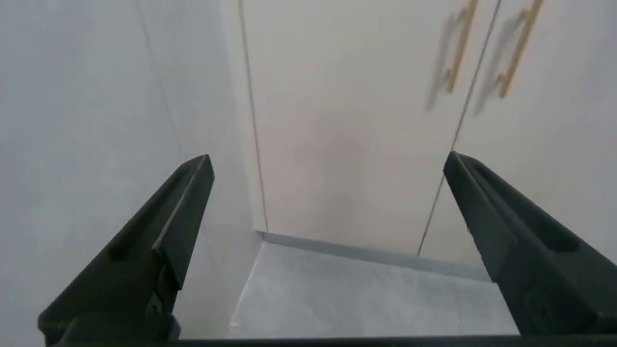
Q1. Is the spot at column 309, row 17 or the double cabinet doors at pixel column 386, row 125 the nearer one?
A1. spot at column 309, row 17

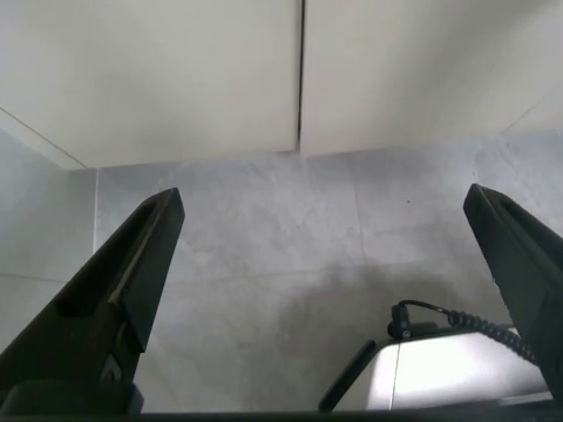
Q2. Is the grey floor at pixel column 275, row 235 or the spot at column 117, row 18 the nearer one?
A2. spot at column 117, row 18

